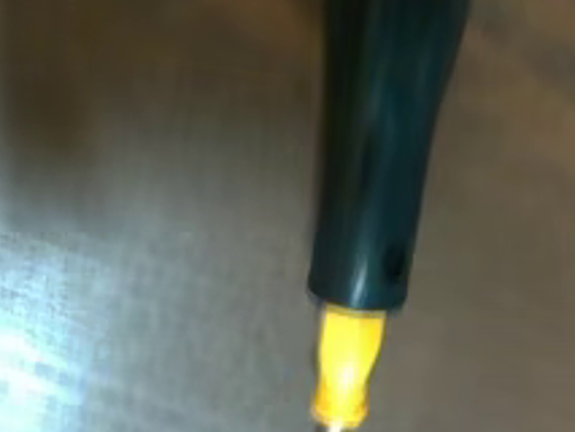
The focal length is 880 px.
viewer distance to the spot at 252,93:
15.6 centimeters
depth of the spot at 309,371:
17.1 centimeters
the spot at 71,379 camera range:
16.6 centimeters
